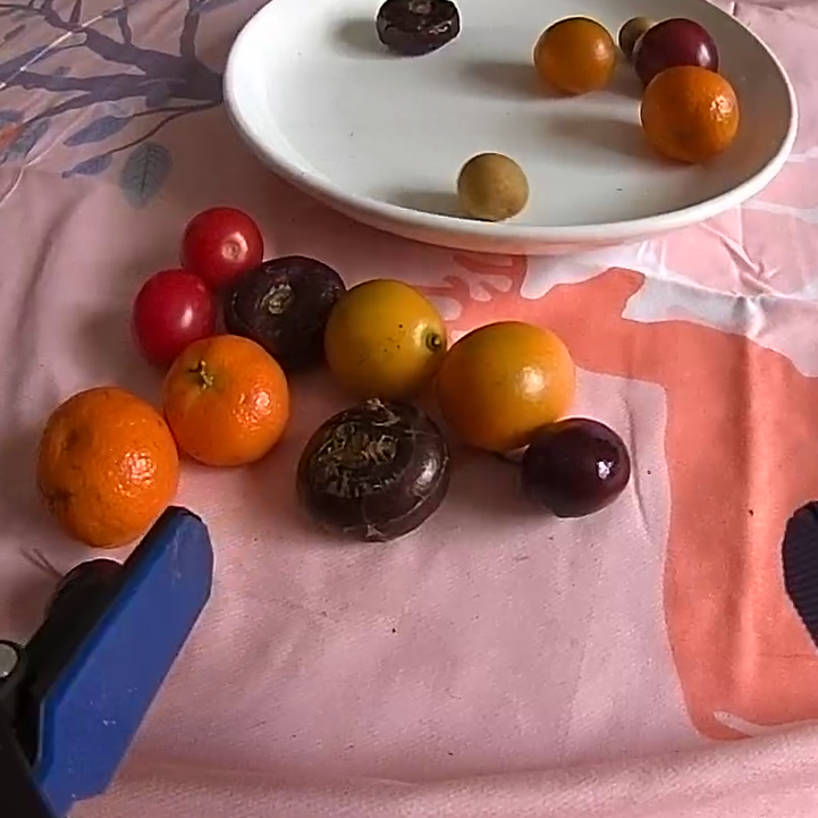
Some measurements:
Q: Counting the dark wrinkled fruit at 416,23 and the small dark plum at 575,465, how many lie further right in the image than the small dark plum at 575,465: none or one?
A: none
Q: Which way, right or left in the image, would the dark wrinkled fruit at 416,23 be shoved if the orange fruit at 575,53 were pushed straight into it?
A: left
Q: Leaving out the nearer of the dark wrinkled fruit at 416,23 and the small dark plum at 575,465 to the camera, is the small dark plum at 575,465 the one left?
A: no
Q: To drag a selection box from the center of the orange fruit at 575,53 to the center of the small dark plum at 575,465 in top-origin pixel coordinates, would the y displacement be negative or positive?
A: positive
